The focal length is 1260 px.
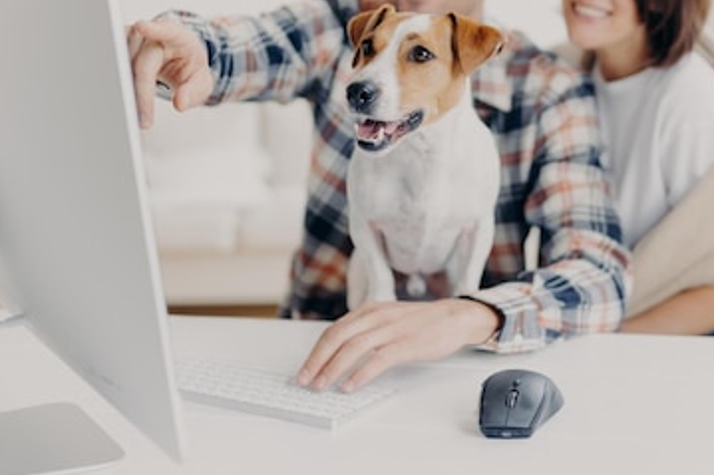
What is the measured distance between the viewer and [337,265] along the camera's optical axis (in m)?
1.81

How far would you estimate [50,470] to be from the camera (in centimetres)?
110

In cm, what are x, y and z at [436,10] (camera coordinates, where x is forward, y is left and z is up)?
(164, -10, 30)

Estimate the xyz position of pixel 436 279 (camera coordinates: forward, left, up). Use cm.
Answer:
(159, -10, -5)

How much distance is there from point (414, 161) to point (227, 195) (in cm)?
261

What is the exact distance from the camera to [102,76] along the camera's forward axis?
0.85m

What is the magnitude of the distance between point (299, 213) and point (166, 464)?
293 cm

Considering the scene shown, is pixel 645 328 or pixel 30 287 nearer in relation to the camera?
pixel 30 287

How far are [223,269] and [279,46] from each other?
2.32m

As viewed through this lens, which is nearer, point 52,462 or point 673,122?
point 52,462

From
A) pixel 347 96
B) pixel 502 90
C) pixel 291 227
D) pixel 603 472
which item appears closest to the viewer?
pixel 603 472

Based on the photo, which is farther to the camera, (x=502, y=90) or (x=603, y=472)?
(x=502, y=90)

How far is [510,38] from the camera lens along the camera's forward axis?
1.66m

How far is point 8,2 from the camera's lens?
967mm

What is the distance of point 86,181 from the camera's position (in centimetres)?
92

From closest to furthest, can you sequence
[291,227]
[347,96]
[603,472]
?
[603,472] → [347,96] → [291,227]

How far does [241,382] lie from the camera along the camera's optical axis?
1.32m

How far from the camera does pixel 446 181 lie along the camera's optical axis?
4.89ft

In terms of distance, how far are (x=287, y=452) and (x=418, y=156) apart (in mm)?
453

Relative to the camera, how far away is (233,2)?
4.85m

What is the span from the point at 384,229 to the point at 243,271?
252 centimetres

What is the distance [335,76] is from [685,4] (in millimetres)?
524

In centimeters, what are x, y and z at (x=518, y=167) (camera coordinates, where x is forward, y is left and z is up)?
(169, -22, 9)
